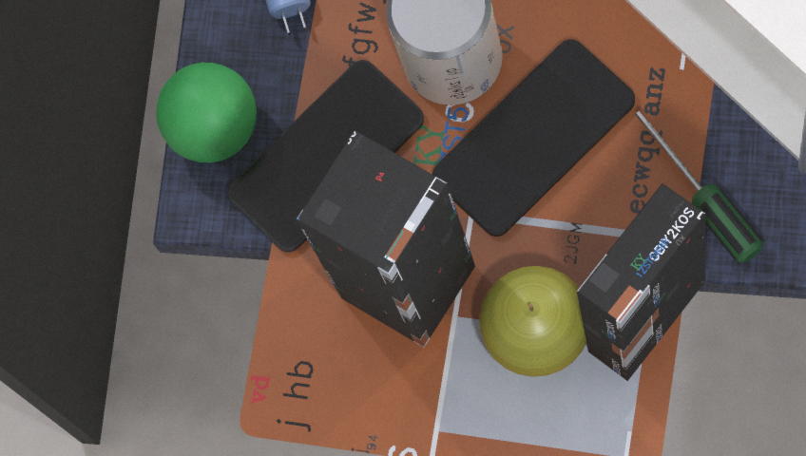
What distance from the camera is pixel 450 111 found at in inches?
72.29

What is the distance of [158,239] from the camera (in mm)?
1836

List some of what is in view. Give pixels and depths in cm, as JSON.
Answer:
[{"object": "ball", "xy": [206, 112], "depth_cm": 178.3}, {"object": "box", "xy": [643, 281], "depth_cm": 159.9}]

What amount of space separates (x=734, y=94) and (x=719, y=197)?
8.4 centimetres

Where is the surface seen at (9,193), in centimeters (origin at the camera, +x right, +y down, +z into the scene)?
(-36.5, -3.2, 230.8)

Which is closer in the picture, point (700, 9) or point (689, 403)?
point (700, 9)

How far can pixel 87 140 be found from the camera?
2568mm

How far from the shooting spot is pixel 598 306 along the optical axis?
1599 mm

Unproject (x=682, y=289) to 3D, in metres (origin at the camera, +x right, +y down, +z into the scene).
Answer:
(0.193, 0.042, 1.717)

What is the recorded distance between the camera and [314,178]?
1.826 metres

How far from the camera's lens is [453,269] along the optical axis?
1.744 meters

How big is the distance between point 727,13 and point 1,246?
78.8 cm

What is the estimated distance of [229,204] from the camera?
183.7cm

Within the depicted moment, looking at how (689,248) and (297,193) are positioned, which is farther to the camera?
(297,193)

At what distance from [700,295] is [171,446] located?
593mm

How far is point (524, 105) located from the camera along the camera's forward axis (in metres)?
1.822

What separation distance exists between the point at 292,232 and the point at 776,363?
37.94 inches

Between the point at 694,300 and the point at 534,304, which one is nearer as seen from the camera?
the point at 534,304
